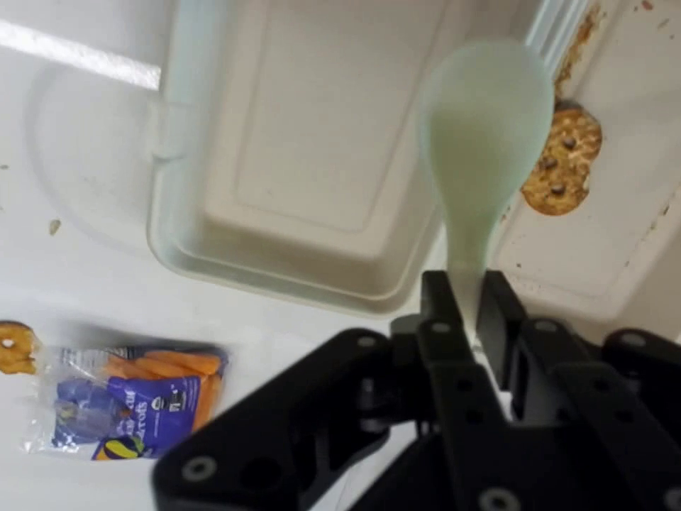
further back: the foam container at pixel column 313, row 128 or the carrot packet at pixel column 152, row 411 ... the carrot packet
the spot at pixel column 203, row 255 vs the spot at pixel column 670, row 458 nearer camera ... the spot at pixel column 670, row 458
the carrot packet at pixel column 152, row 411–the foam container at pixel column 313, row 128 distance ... 191 mm
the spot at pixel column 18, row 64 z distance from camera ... 248 mm
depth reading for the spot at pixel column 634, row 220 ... 303 mm
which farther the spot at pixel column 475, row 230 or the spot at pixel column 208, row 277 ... the spot at pixel column 208, row 277
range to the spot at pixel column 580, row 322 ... 340 mm
